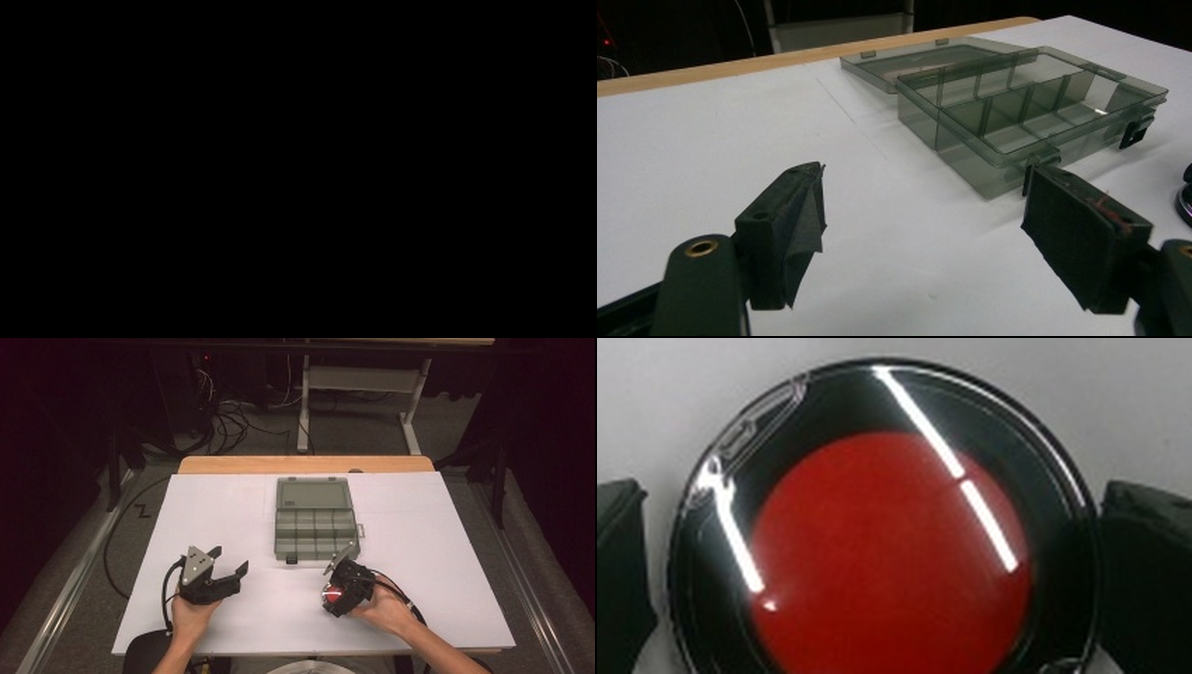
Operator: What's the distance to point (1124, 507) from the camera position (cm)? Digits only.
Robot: 8.8
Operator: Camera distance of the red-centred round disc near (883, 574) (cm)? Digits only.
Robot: 9.8
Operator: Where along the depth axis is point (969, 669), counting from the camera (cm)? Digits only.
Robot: 9.9
